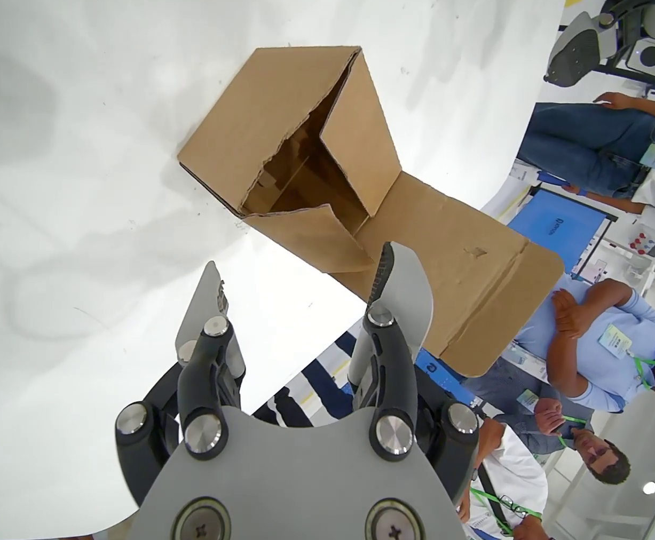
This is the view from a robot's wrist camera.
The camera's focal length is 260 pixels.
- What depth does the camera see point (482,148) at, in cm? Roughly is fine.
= 41
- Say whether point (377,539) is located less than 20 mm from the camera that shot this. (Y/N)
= N
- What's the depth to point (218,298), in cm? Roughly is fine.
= 11
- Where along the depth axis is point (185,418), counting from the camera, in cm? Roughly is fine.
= 6
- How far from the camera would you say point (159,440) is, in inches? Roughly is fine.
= 3
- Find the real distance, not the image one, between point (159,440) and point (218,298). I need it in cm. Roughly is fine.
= 5
